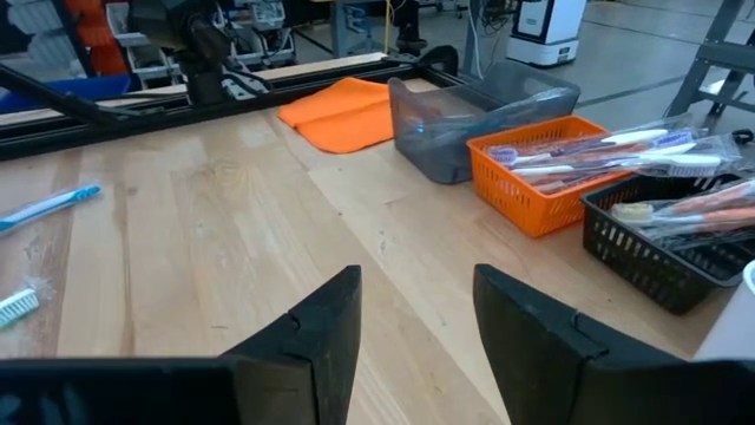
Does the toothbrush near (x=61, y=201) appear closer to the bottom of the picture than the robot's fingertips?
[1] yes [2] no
2
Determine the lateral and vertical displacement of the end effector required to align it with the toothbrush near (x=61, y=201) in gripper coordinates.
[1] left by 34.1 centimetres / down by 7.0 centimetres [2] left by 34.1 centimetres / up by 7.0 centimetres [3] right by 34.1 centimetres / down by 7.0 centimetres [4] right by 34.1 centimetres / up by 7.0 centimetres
1
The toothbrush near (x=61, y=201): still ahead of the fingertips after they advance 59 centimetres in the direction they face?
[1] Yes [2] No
2
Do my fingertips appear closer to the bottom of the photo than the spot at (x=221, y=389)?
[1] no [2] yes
1
